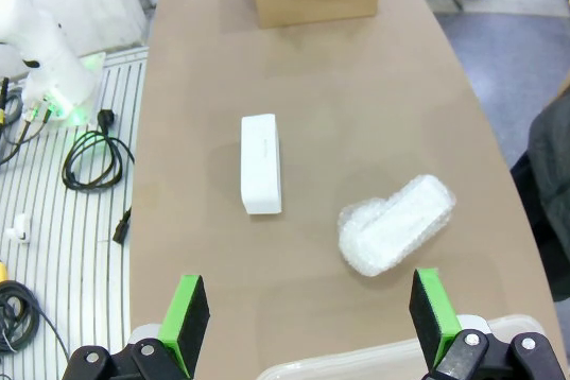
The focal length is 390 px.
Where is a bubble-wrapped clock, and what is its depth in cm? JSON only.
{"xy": [398, 224], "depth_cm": 44.3}
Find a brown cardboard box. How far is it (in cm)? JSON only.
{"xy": [314, 1], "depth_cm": 69.5}
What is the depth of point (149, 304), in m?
0.485
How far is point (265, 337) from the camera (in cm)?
46.4
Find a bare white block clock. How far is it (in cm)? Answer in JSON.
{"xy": [260, 165], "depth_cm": 50.2}
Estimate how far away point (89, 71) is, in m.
0.857
